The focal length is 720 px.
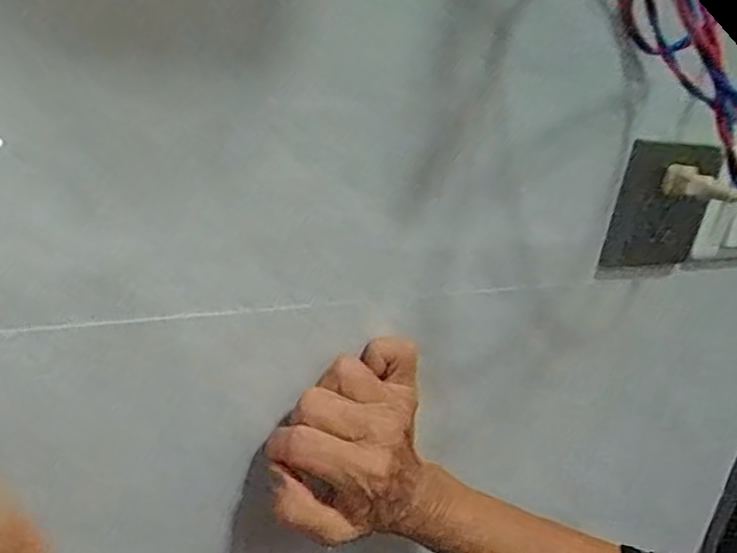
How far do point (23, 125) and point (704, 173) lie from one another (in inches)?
16.29

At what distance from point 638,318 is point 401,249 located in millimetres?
253

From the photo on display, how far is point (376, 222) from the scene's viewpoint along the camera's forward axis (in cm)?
38.1

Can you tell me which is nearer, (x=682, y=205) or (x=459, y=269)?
(x=459, y=269)

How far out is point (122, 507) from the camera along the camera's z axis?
1.178ft

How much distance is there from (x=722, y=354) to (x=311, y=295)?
43.5 centimetres

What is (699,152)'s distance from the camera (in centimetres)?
49.3

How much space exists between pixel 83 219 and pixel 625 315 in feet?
1.326

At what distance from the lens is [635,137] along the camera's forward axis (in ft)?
1.552

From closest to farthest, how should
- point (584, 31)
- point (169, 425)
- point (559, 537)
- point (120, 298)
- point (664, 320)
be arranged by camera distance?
point (120, 298) < point (169, 425) < point (584, 31) < point (559, 537) < point (664, 320)

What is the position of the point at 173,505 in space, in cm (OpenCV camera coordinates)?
(-10.1, 11.8, 37.0)

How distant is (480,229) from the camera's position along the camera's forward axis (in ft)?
1.430

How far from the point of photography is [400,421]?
1.295 feet

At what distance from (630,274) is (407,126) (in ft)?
0.740

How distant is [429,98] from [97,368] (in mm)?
221

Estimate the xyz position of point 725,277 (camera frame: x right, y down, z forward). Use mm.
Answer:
(282, 0, 577)

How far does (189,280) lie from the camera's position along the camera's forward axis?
33.6 cm

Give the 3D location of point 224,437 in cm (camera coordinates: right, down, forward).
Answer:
(-7.5, 8.4, 37.4)

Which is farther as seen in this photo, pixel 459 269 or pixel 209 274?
pixel 459 269

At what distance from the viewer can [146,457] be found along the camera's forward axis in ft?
1.168

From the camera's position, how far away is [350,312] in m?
0.398

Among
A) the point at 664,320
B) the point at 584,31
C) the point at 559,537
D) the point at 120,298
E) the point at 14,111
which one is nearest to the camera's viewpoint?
the point at 14,111

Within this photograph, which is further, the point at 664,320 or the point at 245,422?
the point at 664,320
